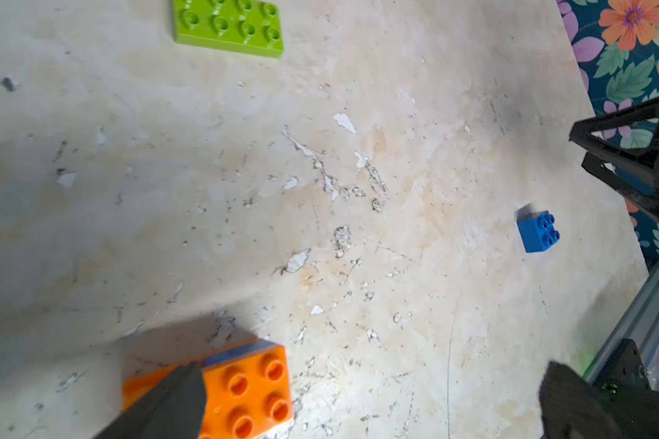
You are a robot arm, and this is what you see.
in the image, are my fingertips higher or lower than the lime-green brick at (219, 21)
The fingertips are lower in the image.

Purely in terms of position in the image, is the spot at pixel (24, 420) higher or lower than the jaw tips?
In the image, the spot at pixel (24, 420) appears lower than the jaw tips.

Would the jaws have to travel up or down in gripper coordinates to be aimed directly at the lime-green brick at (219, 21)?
Go up.

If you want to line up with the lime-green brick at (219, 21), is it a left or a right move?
Hmm, left.

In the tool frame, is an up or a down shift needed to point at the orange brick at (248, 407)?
Shift down.

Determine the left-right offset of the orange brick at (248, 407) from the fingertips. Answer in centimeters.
5.6 centimeters left, more or less.

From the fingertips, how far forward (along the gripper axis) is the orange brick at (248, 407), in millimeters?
I'd say 34 millimeters.

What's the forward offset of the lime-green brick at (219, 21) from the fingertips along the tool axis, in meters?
0.168 meters or so.

